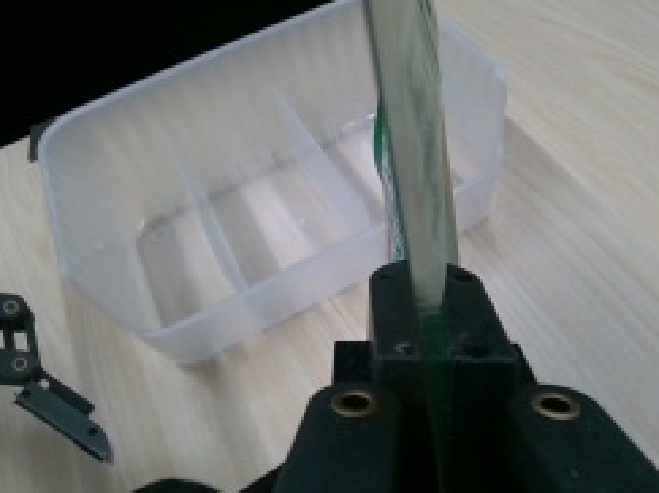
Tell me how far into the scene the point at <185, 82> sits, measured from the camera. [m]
0.361 m.
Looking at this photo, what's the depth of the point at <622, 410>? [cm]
It's 27.5 cm away.
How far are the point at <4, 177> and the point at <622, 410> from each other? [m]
Best guess: 0.461 m.
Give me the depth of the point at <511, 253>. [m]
It's roughly 0.342 m from the lens.
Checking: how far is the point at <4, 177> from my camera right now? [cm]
About 47.3 cm from the camera.
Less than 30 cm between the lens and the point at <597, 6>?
No
